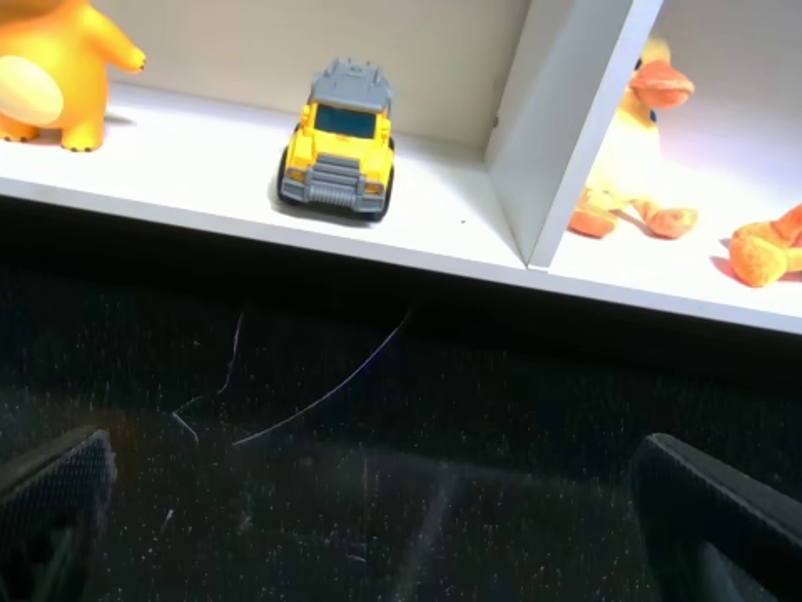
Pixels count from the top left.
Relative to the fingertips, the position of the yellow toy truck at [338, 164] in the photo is higher.
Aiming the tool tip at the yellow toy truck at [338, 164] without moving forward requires 1.5 centimetres to the left and 1.2 centimetres up.
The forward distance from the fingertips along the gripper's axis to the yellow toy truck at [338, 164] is 21.4 centimetres.
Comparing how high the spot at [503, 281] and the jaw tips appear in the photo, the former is higher.
